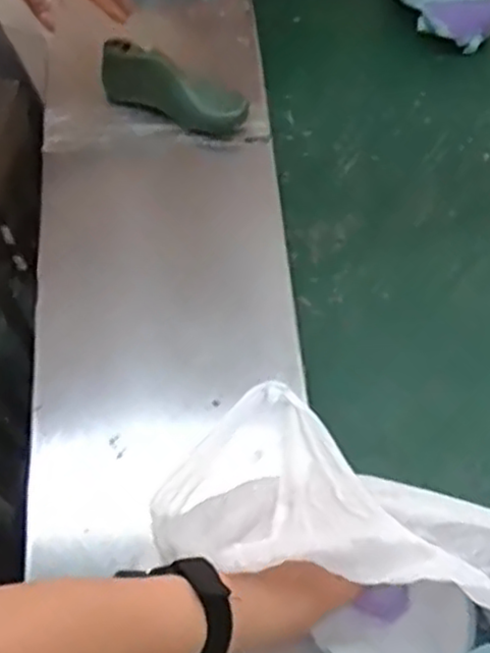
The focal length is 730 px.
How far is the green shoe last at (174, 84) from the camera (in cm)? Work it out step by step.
Edges: (101, 64), (247, 118)
Actual span ≈ 16.2 cm
Apparent span = √((247 - 101)² + (118 - 64)²) = 156 px
Distance = focal length × actual span / apparent span = 730 × 16.2 / 156 = 75.8 cm
